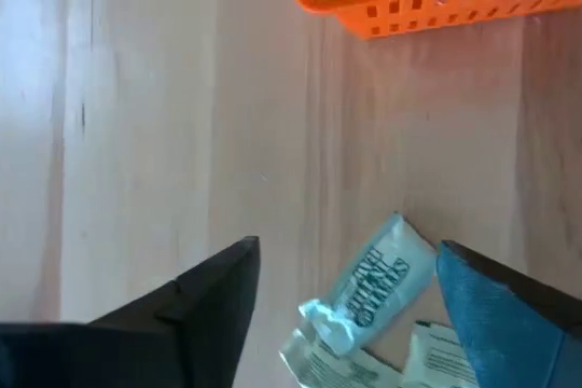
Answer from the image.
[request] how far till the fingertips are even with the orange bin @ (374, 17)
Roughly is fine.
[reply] 4 cm.
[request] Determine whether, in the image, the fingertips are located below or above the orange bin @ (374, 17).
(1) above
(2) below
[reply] (2)
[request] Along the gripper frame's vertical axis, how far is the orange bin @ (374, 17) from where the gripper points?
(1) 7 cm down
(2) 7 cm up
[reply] (2)
